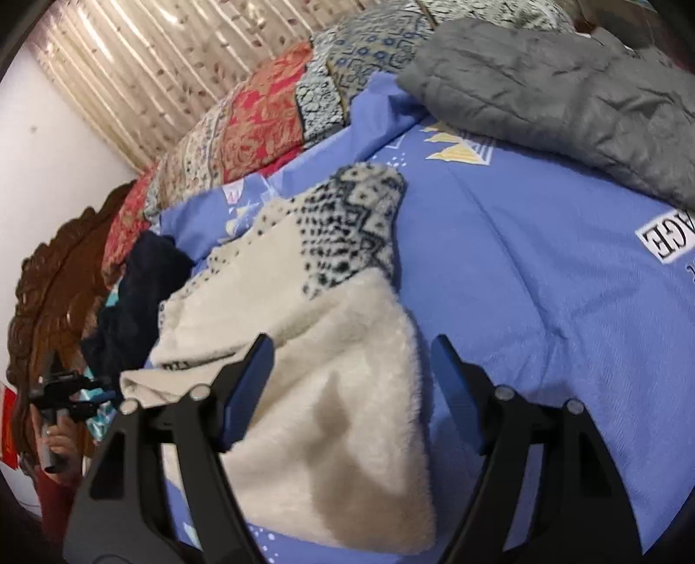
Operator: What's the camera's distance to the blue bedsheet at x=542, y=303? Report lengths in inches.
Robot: 5.2
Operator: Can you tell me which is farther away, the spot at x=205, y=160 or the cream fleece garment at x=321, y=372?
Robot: spot at x=205, y=160
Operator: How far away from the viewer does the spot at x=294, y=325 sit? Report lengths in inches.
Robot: 7.6
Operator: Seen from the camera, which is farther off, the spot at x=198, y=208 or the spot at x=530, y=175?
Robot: spot at x=198, y=208
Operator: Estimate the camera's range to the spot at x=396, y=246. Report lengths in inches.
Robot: 9.2
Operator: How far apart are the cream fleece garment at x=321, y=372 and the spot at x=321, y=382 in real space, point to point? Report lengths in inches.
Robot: 0.3
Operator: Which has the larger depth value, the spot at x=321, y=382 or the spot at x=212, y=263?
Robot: spot at x=212, y=263
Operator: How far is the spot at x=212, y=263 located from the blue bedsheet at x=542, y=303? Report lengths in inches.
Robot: 17.7
